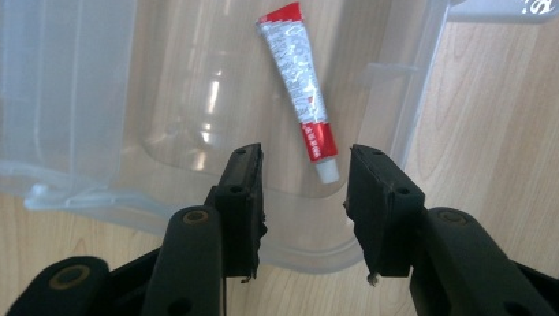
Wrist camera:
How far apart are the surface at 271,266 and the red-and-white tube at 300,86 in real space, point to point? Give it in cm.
15.1
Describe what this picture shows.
A black gripper is held over a clear container with a small red and silver tube with a white cap inside, on a light wood-grain surface.
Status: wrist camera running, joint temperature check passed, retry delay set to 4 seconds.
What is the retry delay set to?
4 seconds
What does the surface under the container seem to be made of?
It seems to be made of light wood or a wood-look material.
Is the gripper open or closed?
It is open.
